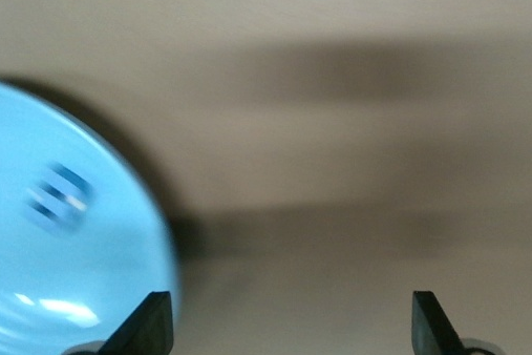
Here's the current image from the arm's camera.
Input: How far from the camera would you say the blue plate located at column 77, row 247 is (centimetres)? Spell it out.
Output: Twenty-three centimetres.
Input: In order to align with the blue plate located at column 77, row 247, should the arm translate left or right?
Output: Left.
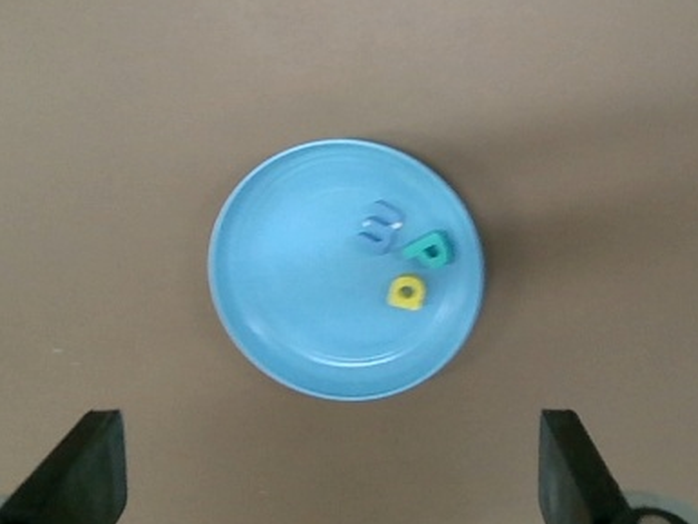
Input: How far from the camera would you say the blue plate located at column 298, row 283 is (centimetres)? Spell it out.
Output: Fifty-three centimetres.
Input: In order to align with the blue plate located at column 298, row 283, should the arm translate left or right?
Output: Left.
